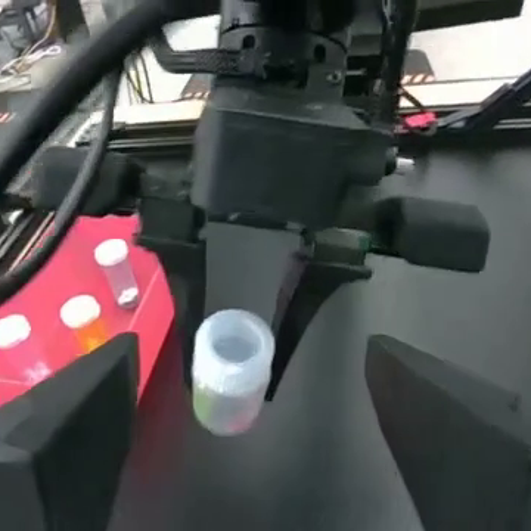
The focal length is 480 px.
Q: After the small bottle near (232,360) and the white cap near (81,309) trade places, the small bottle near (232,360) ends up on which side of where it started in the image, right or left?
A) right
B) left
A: B
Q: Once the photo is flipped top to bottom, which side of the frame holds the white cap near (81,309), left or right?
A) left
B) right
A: A
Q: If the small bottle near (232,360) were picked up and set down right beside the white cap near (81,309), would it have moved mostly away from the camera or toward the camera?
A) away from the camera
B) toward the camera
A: A
